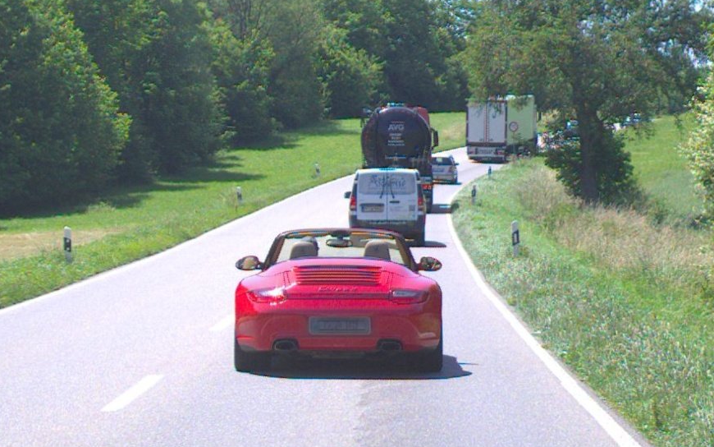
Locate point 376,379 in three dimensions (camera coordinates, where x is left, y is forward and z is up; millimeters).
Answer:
(-161, 23910, -1315)

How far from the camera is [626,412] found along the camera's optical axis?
67.5 feet

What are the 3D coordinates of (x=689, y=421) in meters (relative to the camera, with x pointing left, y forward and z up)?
(-2.20, 18.51, -1.30)

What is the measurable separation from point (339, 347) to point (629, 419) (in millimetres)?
3960

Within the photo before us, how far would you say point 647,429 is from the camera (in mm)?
18923

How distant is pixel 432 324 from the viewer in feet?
76.5

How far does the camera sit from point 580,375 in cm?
2463

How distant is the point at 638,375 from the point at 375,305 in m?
2.26

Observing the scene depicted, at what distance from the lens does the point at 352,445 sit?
17.9 metres

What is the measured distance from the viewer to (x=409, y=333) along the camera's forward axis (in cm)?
2333

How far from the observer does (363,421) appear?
64.1 feet

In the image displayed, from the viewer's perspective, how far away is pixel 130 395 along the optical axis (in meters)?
22.1

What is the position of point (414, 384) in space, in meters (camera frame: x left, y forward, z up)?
(-0.48, 23.34, -1.33)

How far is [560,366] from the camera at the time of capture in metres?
25.9
